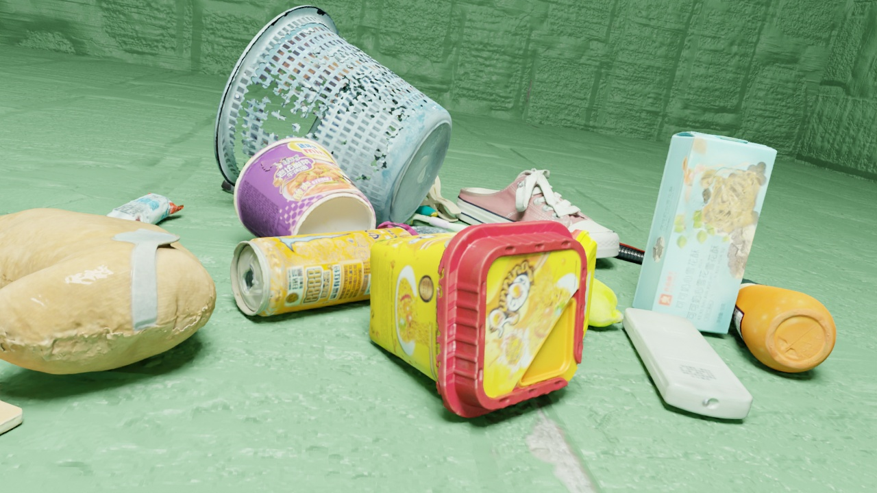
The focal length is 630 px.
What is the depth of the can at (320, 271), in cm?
49.9
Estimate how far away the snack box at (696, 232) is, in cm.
56.9
